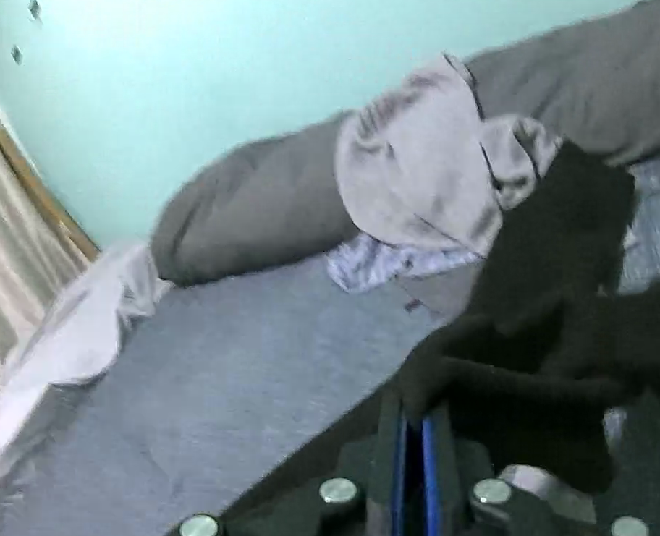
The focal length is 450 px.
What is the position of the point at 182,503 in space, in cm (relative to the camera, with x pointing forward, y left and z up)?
(48.2, 19.6, -28.6)

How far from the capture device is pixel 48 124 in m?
1.52

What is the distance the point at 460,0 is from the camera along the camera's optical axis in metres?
0.77

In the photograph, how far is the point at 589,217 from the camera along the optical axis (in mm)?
417

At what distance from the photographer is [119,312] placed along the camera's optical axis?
1171 millimetres

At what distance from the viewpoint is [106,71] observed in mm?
1253

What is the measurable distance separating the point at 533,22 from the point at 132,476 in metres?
1.10

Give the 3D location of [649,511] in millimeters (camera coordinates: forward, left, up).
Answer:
(199, -198, -157)

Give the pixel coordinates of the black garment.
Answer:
(594, 344)

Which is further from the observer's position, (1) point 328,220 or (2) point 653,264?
(1) point 328,220

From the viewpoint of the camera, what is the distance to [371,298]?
615mm

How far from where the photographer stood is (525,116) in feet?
1.86

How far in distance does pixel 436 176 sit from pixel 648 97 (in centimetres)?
31.9

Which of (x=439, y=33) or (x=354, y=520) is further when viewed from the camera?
(x=439, y=33)

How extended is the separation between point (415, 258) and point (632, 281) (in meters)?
0.29

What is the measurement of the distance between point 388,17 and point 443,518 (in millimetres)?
992

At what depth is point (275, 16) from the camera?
956 mm

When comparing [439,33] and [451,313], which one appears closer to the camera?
[451,313]
